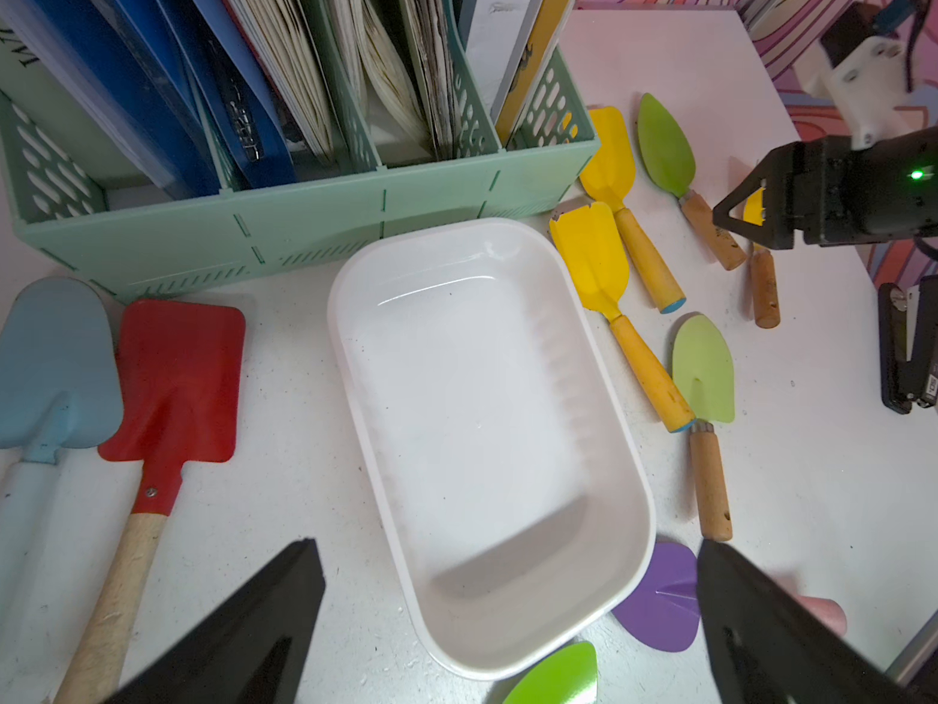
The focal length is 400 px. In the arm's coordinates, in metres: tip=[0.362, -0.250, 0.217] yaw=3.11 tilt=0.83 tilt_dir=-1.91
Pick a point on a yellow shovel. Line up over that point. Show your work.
Yellow shovel: at (585, 235)
Going straight down, the gripper lands at: (412, 508)
Error right in the picture ~ 0.139 m
Error up in the picture ~ 0.218 m
Picture right, in the arm's axes = (cos(yaw), sin(yaw)) = (cos(3.11), sin(3.11)) = (-1.000, 0.032)
Picture up, in the arm's axes = (-sin(yaw), cos(yaw)) = (-0.032, -1.000)
Move = error right * picture right + error up * picture up = 0.139 * (-1.000, 0.032) + 0.218 * (-0.032, -1.000) = (-0.146, -0.214) m
Target = tip + move = (0.362, -0.250) + (-0.146, -0.214) = (0.216, -0.464) m
Length of the move = sqrt((-0.146)**2 + (-0.214)**2) = 0.259 m
Lined up to begin with (within 0.02 m)? 0.259 >= 0.02, so no
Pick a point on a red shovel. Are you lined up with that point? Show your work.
Red shovel: at (181, 342)
Going straight down, the gripper lands at: (412, 508)
Error right in the picture ~ -0.150 m
Error up in the picture ~ 0.095 m
Picture right, in the arm's axes = (cos(yaw), sin(yaw)) = (cos(3.11), sin(3.11)) = (-1.000, 0.032)
Picture up, in the arm's axes = (-sin(yaw), cos(yaw)) = (-0.032, -1.000)
Move = error right * picture right + error up * picture up = -0.150 * (-1.000, 0.032) + 0.095 * (-0.032, -1.000) = (0.147, -0.100) m
Target = tip + move = (0.362, -0.250) + (0.147, -0.100) = (0.509, -0.350) m
Length of the move = sqrt(0.147**2 + (-0.100)**2) = 0.178 m
Lined up (within 0.02 m)? 0.178 >= 0.02, so no
